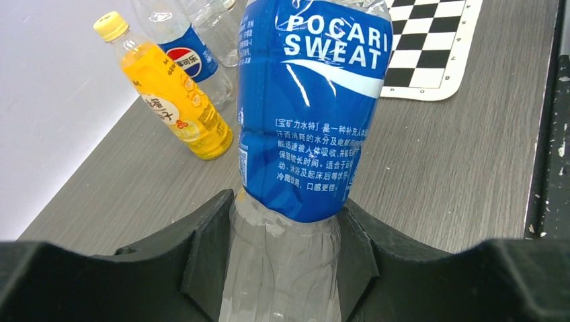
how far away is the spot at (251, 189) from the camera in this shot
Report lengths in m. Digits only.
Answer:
0.109
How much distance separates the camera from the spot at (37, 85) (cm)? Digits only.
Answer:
52.6
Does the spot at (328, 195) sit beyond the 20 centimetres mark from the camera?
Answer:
No.
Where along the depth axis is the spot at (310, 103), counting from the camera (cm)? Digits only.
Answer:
9.1
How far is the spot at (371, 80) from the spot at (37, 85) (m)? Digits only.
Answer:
0.657
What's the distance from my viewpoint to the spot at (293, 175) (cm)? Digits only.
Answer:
9.9
